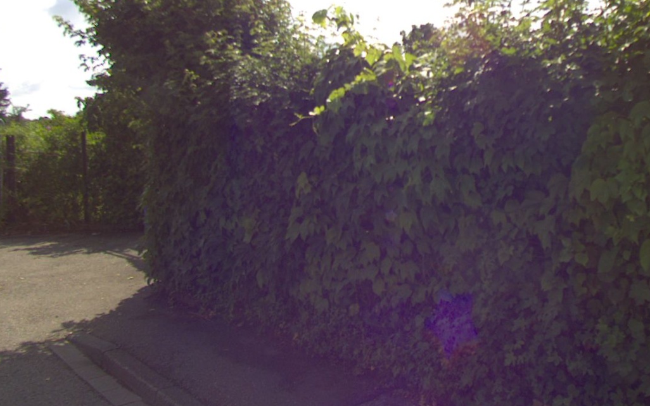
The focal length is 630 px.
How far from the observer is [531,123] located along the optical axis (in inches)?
110

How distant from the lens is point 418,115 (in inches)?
139

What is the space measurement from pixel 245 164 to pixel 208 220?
0.89 metres

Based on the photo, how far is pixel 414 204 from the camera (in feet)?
11.4

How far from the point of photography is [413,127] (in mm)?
3507

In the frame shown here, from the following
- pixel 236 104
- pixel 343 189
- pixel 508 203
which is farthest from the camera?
pixel 236 104

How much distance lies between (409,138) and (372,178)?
0.45 m

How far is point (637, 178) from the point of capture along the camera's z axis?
238 cm

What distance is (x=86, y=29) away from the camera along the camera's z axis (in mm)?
5735

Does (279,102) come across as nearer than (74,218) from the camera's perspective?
Yes

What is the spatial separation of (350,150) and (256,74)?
3.57ft

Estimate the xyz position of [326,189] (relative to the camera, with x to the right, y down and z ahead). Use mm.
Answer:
(19, -93, 4141)

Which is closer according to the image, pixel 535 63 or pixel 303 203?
pixel 535 63

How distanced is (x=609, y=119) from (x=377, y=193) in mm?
1565

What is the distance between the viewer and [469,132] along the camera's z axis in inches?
123

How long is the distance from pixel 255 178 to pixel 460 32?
7.21ft

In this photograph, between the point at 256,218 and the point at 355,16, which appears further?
the point at 256,218

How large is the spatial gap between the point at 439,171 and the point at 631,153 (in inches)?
43.0

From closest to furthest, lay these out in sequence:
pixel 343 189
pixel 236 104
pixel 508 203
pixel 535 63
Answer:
1. pixel 535 63
2. pixel 508 203
3. pixel 343 189
4. pixel 236 104

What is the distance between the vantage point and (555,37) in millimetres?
2703

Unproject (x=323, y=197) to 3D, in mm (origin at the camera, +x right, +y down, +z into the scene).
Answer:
(-2, -41, 4144)

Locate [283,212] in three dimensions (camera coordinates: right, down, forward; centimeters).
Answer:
(-30, 6, 485)

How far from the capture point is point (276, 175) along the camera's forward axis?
4.73m
